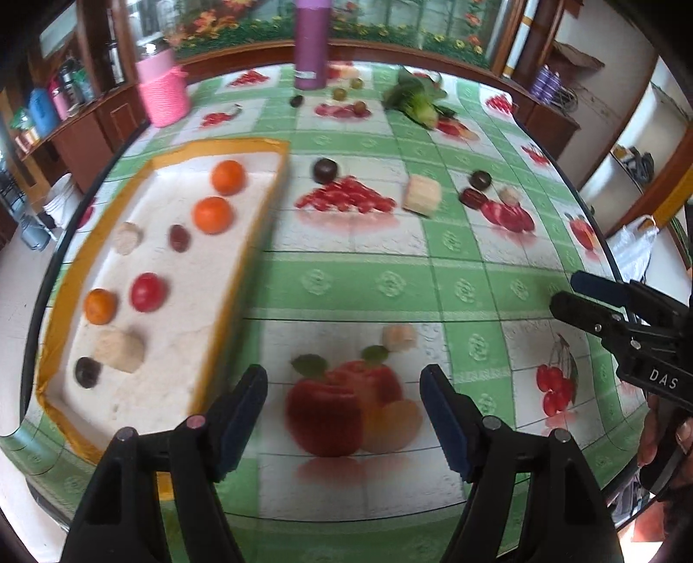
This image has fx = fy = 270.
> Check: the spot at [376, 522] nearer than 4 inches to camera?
No.
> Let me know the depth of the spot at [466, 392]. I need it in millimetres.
173 millimetres.
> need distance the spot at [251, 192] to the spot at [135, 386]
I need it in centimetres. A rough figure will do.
21 centimetres.
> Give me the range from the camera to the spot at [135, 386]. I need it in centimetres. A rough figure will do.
15 centimetres.
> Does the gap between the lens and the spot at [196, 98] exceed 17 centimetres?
Yes.
